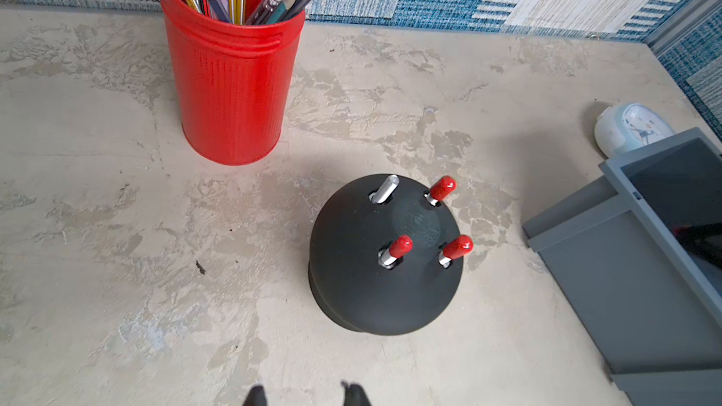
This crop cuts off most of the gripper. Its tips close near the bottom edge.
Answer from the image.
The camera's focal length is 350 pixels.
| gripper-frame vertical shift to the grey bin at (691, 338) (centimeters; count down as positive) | 12 |
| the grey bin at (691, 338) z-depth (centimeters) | 28 |
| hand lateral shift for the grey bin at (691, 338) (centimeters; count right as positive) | 30 |
